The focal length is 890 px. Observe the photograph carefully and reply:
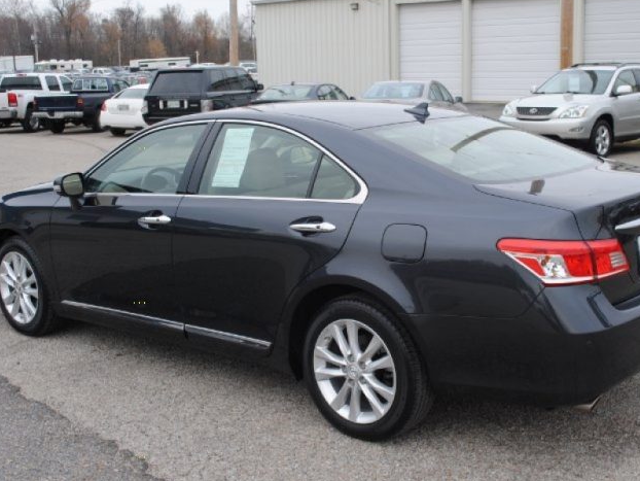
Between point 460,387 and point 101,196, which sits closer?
point 460,387

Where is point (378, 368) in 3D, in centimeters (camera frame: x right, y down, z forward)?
(27, 59, 412)

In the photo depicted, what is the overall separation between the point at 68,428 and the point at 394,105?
8.31 feet

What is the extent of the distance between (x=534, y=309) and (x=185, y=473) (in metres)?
1.69

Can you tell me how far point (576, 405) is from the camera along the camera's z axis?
12.2 ft

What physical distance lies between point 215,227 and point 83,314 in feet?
4.60

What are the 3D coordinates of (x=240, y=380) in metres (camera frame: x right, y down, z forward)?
(-0.46, 0.80, 5.13)

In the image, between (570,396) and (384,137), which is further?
(384,137)

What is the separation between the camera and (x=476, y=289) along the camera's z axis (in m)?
3.76

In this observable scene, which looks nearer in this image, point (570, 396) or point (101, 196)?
point (570, 396)

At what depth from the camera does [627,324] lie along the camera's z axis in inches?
146

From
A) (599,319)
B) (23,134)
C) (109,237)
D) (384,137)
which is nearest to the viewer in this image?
(599,319)

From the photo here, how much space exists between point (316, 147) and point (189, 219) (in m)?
0.84

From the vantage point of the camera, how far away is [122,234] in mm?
5226

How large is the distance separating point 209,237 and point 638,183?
218cm

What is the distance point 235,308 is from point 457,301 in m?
1.36

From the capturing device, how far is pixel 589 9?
25956 mm

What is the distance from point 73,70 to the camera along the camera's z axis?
7960 centimetres

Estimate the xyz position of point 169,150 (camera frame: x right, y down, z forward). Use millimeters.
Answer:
(-883, -525, 5257)

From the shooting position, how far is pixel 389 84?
19994 millimetres

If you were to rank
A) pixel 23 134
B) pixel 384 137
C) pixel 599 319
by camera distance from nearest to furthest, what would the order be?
pixel 599 319 < pixel 384 137 < pixel 23 134

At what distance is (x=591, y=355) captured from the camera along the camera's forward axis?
3599mm

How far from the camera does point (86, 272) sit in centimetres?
553
